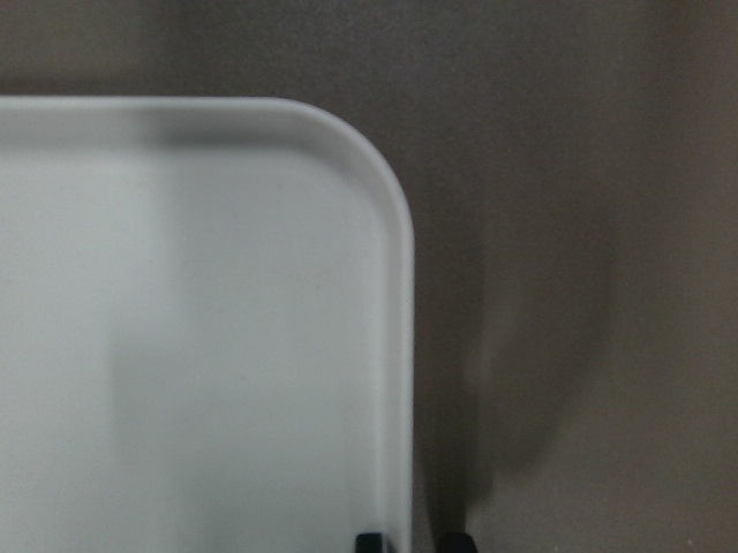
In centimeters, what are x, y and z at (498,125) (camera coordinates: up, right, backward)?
(4.0, 3.4, -14.3)

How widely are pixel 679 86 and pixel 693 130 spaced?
1.2 centimetres

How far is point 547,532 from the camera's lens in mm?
159

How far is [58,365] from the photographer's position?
0.143 metres

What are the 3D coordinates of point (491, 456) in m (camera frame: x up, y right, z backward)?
(-0.053, 0.035, -0.155)

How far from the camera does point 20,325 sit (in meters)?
0.141

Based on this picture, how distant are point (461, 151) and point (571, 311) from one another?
5.5 cm

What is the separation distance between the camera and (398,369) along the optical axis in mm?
147

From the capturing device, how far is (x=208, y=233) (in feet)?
0.464

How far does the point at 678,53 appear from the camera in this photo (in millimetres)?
143

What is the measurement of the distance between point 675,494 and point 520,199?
10.2cm

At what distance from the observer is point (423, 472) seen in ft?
0.505

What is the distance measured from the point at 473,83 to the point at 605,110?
0.121 feet

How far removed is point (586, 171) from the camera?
0.146 meters

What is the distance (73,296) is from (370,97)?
0.311 feet

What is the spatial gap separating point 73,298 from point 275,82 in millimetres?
78

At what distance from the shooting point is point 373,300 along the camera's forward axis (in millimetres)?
147

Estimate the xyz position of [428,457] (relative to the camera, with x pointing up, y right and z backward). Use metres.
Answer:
(-0.053, 0.017, -0.154)
